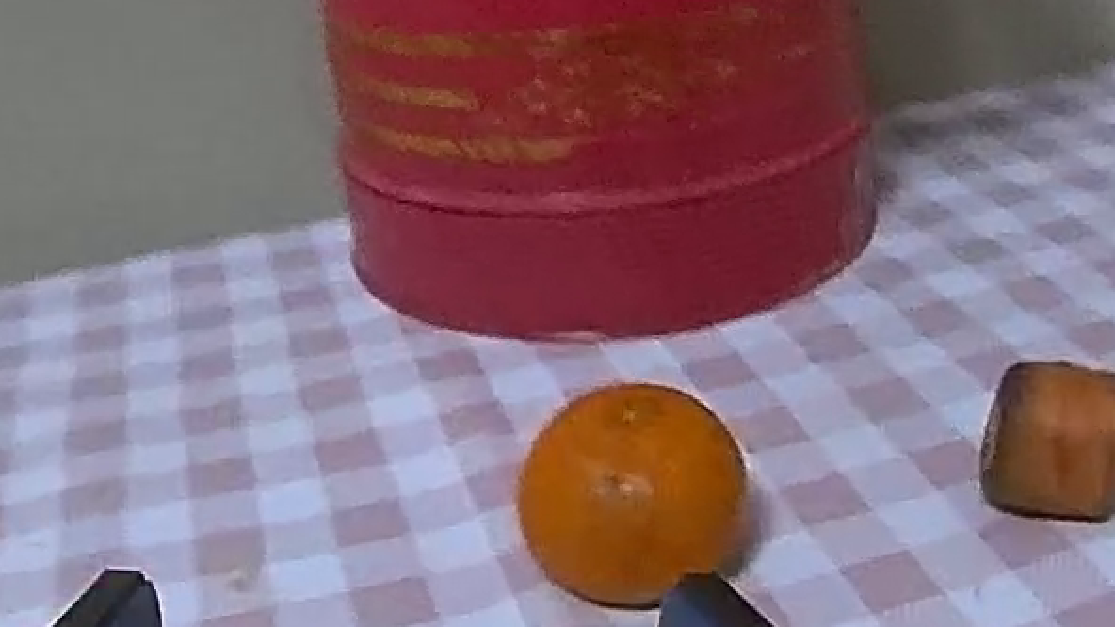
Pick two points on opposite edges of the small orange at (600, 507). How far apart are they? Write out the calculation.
Real size ≈ 4.2 cm
Edges: (527, 545), (733, 439)
Size in pixels = sqrt((733 - 527)^2 + (545 - 439)^2) = 232 px
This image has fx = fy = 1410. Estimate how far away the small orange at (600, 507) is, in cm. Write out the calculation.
Depth = focal length * real size / size in pixels = 1410 * 4.2 / 232 = 25.5 cm
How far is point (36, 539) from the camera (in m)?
0.303
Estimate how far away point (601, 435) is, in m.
0.249
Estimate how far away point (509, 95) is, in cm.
34.1
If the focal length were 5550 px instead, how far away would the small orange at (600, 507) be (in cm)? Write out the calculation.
Depth = focal length * real size / size in pixels = 5550 * 4.2 / 232 = 100.5 cm
